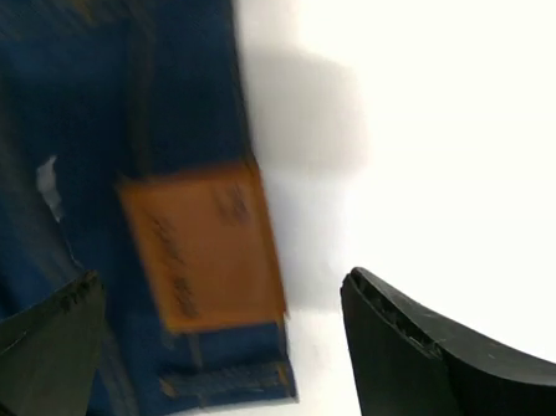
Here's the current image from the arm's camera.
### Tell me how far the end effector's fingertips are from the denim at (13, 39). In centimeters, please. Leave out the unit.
10.0

